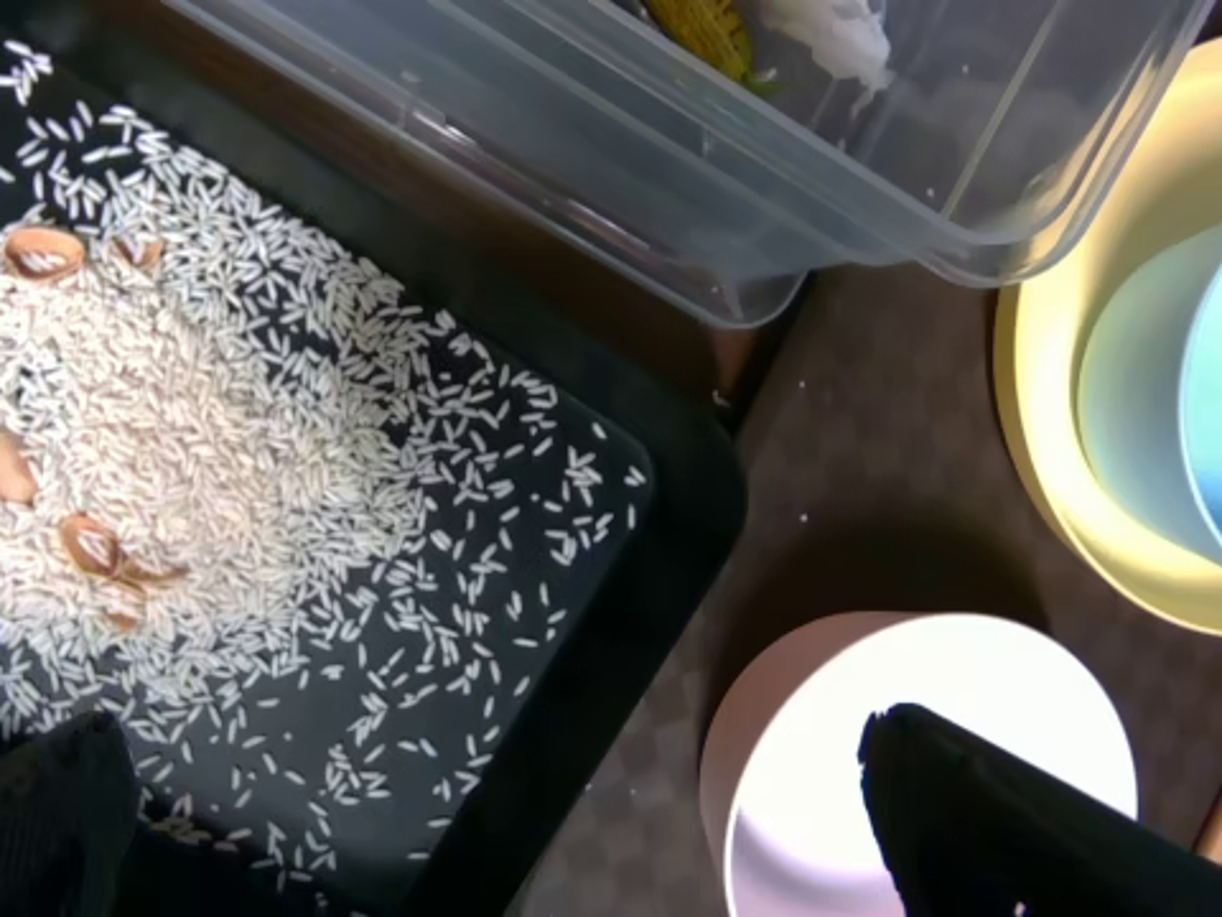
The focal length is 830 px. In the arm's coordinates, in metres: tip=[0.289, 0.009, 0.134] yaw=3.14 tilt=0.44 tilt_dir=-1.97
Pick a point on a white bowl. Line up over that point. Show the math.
White bowl: pixel (976, 666)
Spot straight below the gripper: (400, 552)
Error right in the picture ≈ 0.163 m
Error up in the picture ≈ -0.031 m
Picture right, in the arm's axes = (cos(yaw), sin(yaw)) = (cos(3.14), sin(3.14)) = (-1.000, 0.002)
Picture up, in the arm's axes = (-sin(yaw), cos(yaw)) = (-0.002, -1.000)
Move = error right · picture right + error up · picture up = 0.163 · (-1.000, 0.002) + (-0.031) · (-0.002, -1.000) = (-0.163, 0.031) m
Target = tip + move = (0.289, 0.009) + (-0.163, 0.031) = (0.126, 0.040) m
Distance to move = √((-0.163)² + 0.031²) = 0.166 m
Lined up before the move (within 0.02 m)? 0.166 ≥ 0.02, so no
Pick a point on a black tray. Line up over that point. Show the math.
Black tray: pixel (630, 622)
Spot straight below the gripper: (400, 552)
Error right in the picture ≈ 0.064 m
Error up in the picture ≈ -0.019 m
Picture right, in the arm's axes = (cos(yaw), sin(yaw)) = (cos(3.14), sin(3.14)) = (-1.000, 0.002)
Picture up, in the arm's axes = (-sin(yaw), cos(yaw)) = (-0.002, -1.000)
Move = error right · picture right + error up · picture up = 0.064 · (-1.000, 0.002) + (-0.019) · (-0.002, -1.000) = (-0.064, 0.019) m
Target = tip + move = (0.289, 0.009) + (-0.064, 0.019) = (0.225, 0.028) m
Distance to move = √((-0.064)² + 0.019²) = 0.067 m
Lined up before the move (within 0.02 m)? 0.067 ≥ 0.02, so no
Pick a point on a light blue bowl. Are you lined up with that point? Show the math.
Light blue bowl: pixel (1174, 449)
Spot straight below the gripper: (400, 552)
Error right in the picture ≈ 0.204 m
Error up in the picture ≈ 0.032 m
Picture right, in the arm's axes = (cos(yaw), sin(yaw)) = (cos(3.14), sin(3.14)) = (-1.000, 0.002)
Picture up, in the arm's axes = (-sin(yaw), cos(yaw)) = (-0.002, -1.000)
Move = error right · picture right + error up · picture up = 0.204 · (-1.000, 0.002) + 0.032 · (-0.002, -1.000) = (-0.204, -0.032) m
Target = tip + move = (0.289, 0.009) + (-0.204, -0.032) = (0.085, -0.023) m
Distance to move = √((-0.204)² + (-0.032)²) = 0.206 m
Lined up (within 0.02 m)? 0.206 ≥ 0.02, so no
